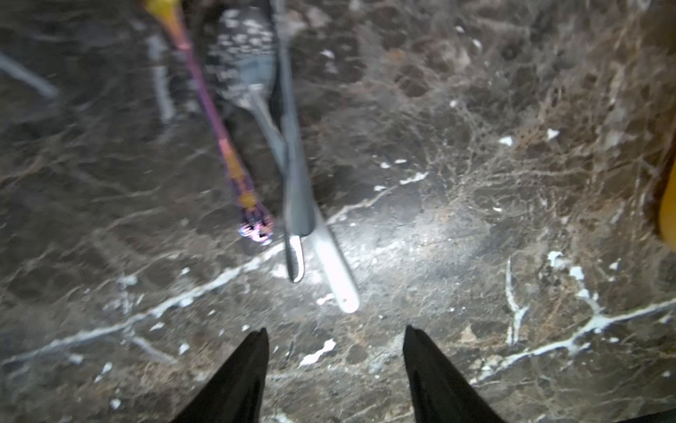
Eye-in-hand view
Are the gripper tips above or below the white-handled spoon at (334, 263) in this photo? Below.
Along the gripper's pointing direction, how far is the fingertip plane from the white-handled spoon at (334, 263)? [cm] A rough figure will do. About 6 centimeters.
